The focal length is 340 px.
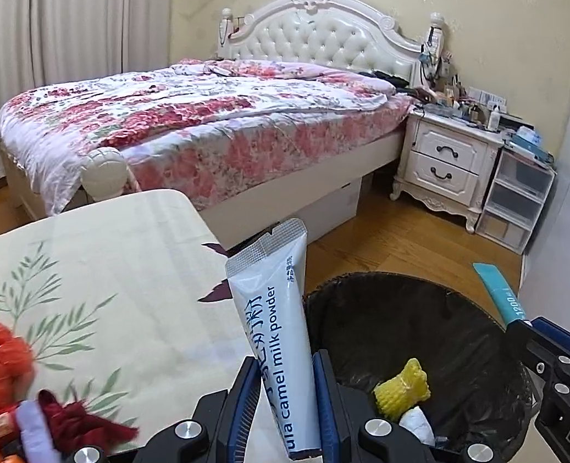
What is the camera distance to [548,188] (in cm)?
132.7

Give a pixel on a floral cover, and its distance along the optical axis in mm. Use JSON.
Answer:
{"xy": [198, 127], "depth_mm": 763}

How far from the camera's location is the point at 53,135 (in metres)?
0.710

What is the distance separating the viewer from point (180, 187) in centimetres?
74.0

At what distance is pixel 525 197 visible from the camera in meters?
1.449

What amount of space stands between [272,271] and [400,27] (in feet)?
7.626

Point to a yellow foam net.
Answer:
(404, 388)

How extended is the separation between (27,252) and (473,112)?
6.742ft

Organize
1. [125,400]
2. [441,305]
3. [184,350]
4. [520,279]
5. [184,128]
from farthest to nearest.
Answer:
[520,279]
[184,128]
[441,305]
[184,350]
[125,400]

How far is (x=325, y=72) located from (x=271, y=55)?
3.090 feet

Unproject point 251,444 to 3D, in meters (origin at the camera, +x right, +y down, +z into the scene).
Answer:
(-0.018, 0.114, 0.155)

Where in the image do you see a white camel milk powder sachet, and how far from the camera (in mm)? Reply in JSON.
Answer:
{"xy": [278, 336], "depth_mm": 104}

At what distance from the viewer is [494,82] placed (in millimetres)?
1624

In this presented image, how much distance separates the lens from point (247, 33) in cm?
248.4

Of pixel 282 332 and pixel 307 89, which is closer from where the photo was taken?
pixel 282 332

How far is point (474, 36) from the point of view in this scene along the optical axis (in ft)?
5.186

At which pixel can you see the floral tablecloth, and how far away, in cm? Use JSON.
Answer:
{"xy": [105, 265], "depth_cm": 27.5}

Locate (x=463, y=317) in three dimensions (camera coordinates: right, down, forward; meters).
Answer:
(0.219, 0.098, 0.363)

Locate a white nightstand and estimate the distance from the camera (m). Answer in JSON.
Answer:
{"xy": [451, 163], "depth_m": 1.612}

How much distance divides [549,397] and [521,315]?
79 mm

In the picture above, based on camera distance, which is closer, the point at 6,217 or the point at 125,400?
the point at 125,400

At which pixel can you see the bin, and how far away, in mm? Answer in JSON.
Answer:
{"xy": [462, 341], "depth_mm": 353}

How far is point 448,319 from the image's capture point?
14.64 inches
